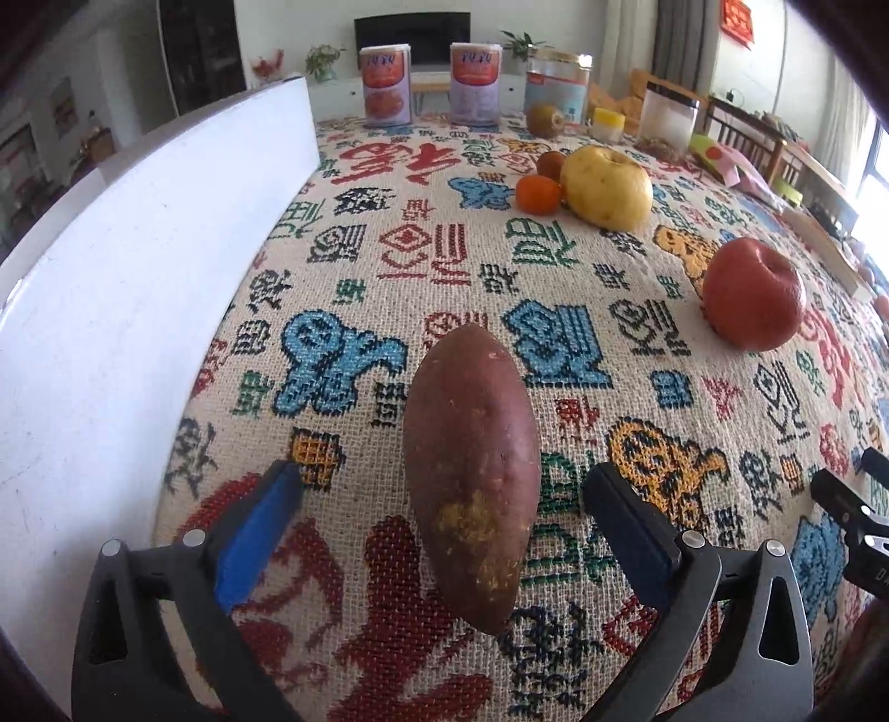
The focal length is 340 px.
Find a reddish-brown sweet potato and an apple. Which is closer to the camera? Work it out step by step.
Reddish-brown sweet potato: at (470, 427), depth ≈ 8.3 cm
Apple: at (606, 186), depth ≈ 17.6 cm
Comparison: 8.3 < 17.6
Closer: reddish-brown sweet potato
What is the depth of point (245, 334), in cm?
15.3
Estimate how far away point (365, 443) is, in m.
0.120
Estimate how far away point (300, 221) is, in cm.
21.7
